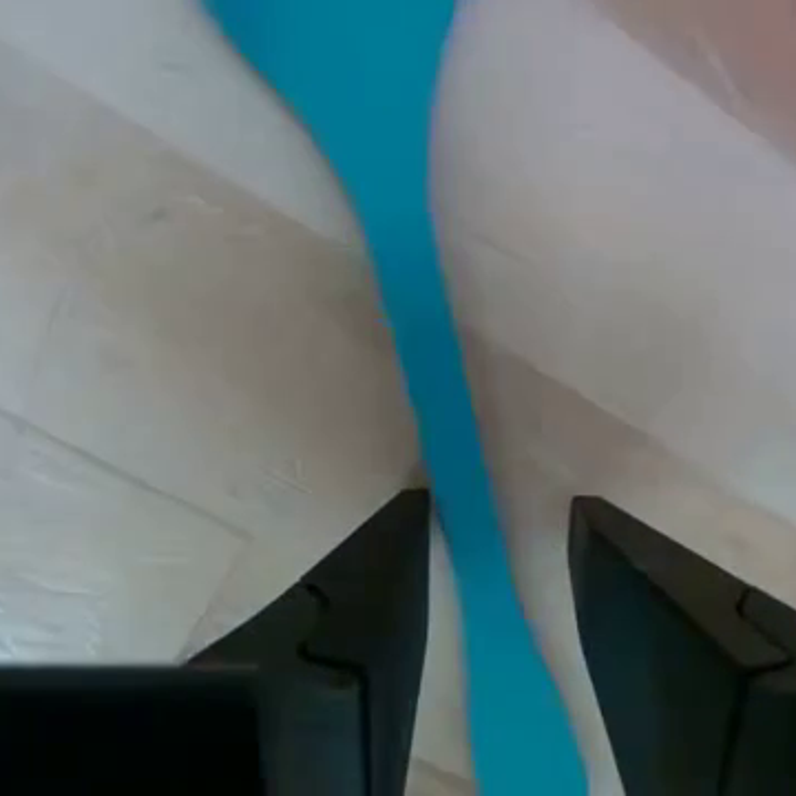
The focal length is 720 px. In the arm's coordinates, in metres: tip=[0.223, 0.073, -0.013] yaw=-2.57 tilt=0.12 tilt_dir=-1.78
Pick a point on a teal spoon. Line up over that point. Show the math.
Teal spoon: pixel (343, 54)
Where the gripper would land: (503, 513)
Offset right in the picture ≈ -0.023 m
Offset up in the picture ≈ 0.065 m
Picture right, in the arm's axes = (cos(yaw), sin(yaw)) = (cos(-2.57), sin(-2.57)) = (-0.841, -0.541)
Picture up, in the arm's axes = (-sin(yaw), cos(yaw)) = (0.541, -0.841)
Move = offset right * picture right + offset up * picture up = -0.023 * (-0.841, -0.541) + 0.065 * (0.541, -0.841) = (0.055, -0.042) m
Target = tip + move = (0.223, 0.073) + (0.055, -0.042) = (0.278, 0.031) m
Distance to move = sqrt(0.055^2 + (-0.042)^2) = 0.069 m
Lined up to begin with (within 0.02 m)? 0.069 >= 0.02, so no
